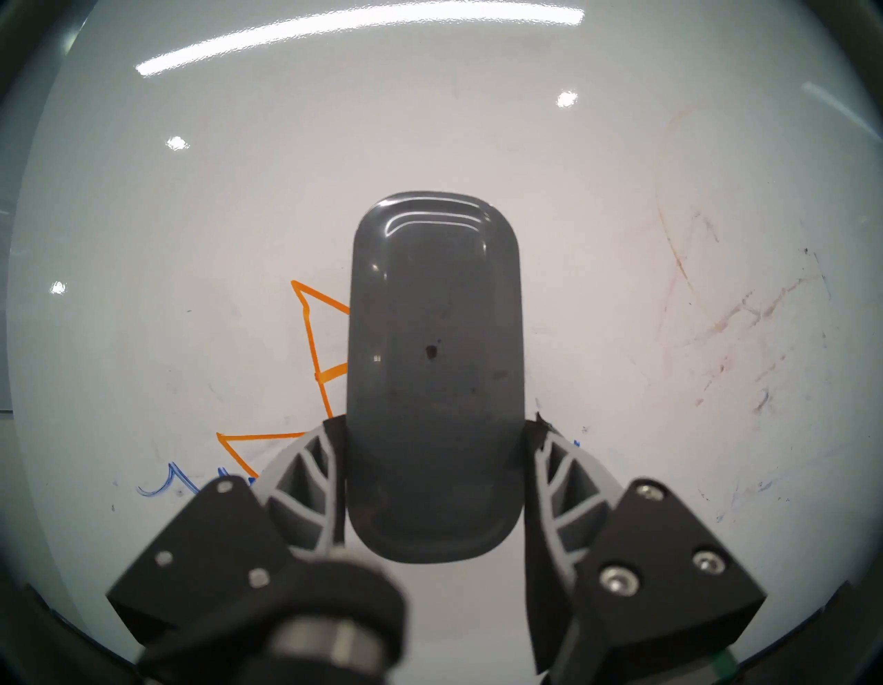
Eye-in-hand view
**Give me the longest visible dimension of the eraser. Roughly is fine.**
About 128 mm

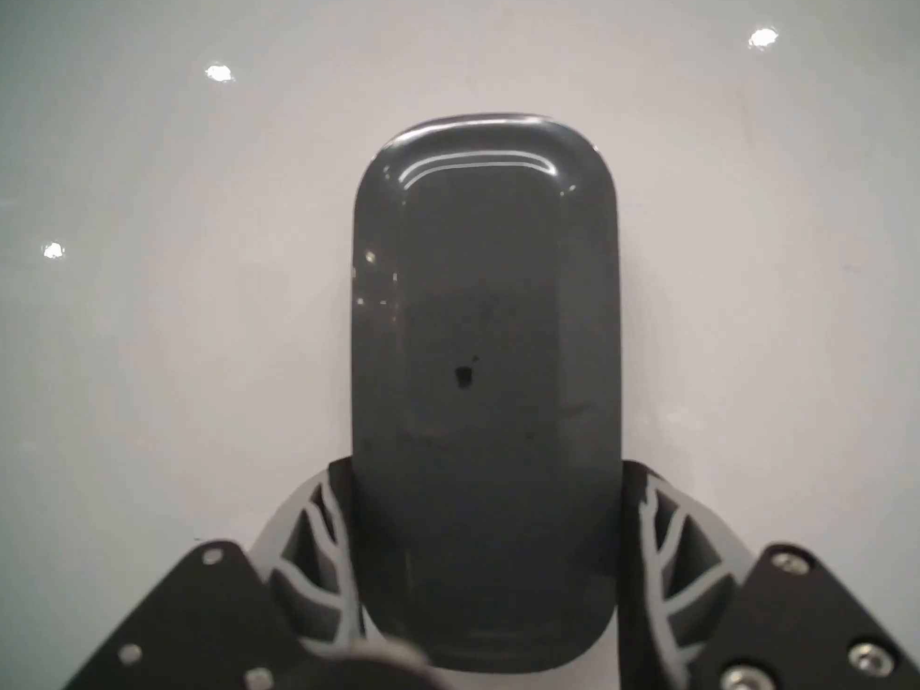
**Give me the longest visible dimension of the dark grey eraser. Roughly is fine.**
About 125 mm

